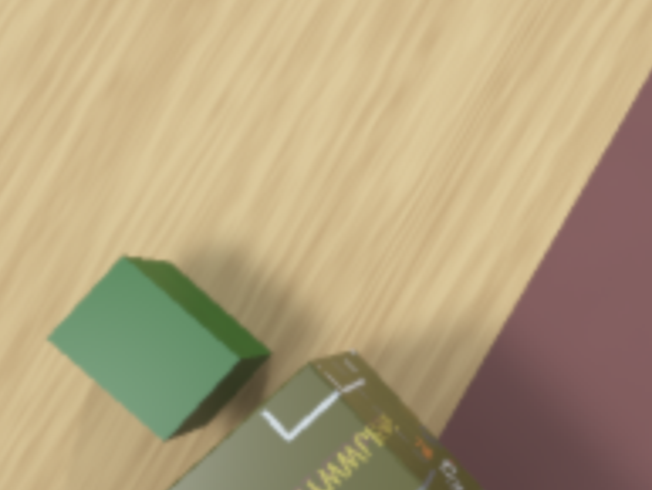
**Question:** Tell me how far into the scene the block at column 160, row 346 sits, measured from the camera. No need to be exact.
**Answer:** 325mm

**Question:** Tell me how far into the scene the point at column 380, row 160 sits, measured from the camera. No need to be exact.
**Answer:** 360mm

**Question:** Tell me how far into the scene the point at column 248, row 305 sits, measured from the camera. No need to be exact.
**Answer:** 364mm

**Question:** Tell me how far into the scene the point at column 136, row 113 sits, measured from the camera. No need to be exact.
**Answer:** 374mm

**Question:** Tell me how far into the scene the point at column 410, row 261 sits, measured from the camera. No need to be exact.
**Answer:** 356mm

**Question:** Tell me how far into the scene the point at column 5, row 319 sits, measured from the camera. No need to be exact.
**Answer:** 377mm

